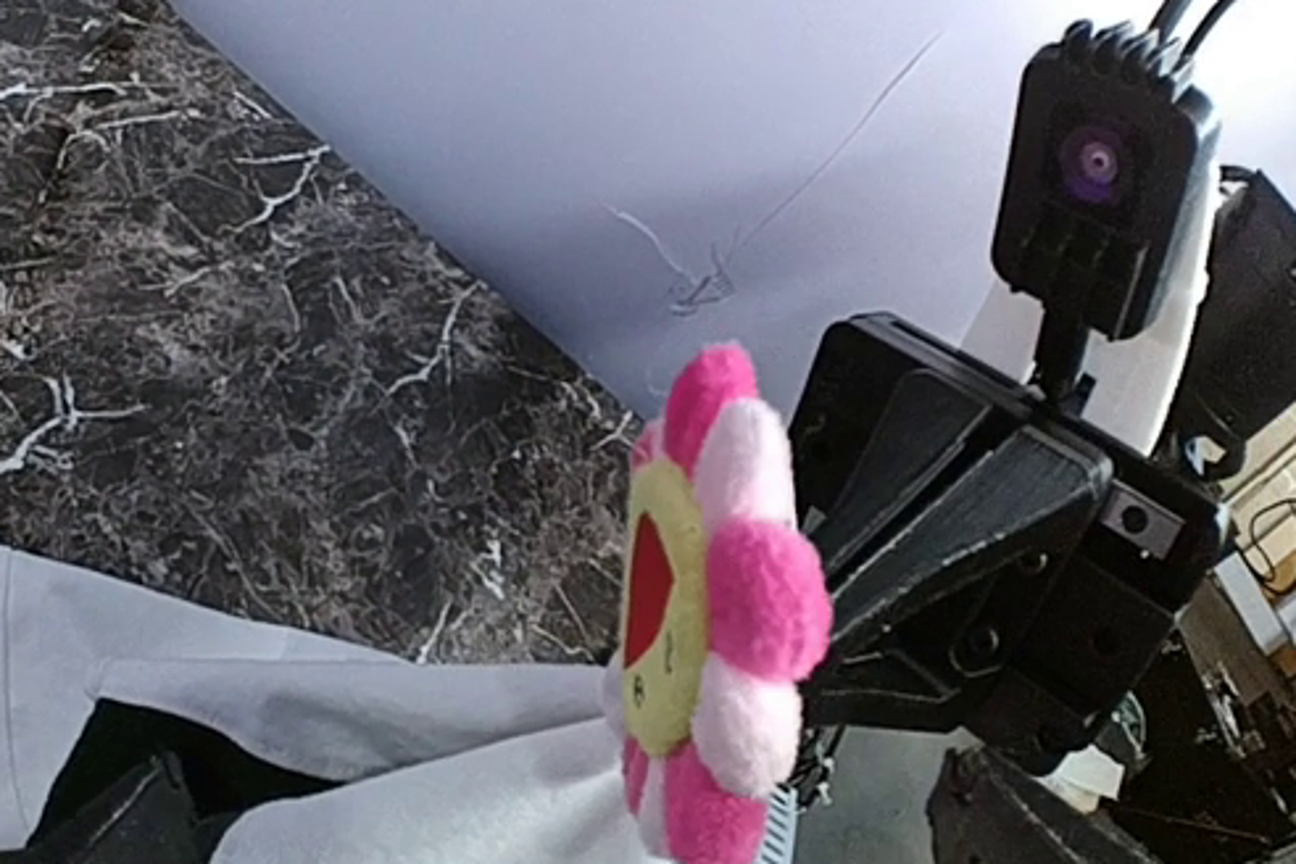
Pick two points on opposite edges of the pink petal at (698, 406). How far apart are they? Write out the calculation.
Physical size ≈ 1.6 cm
Edge pixels: (664, 448), (743, 353)
Apparent size = √((743 − 664)² + (448 − 353)²) = 124 px
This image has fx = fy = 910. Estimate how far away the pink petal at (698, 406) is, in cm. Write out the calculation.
Depth = focal length × physical size ÷ apparent size = 910 × 1.6 ÷ 124 = 11.7 cm
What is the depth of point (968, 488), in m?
0.148
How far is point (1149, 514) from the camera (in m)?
0.154
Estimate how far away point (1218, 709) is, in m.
2.632
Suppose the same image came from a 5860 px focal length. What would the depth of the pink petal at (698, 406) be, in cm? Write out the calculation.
Depth = focal length × physical size ÷ apparent size = 5860 × 1.6 ÷ 124 = 75.6 cm
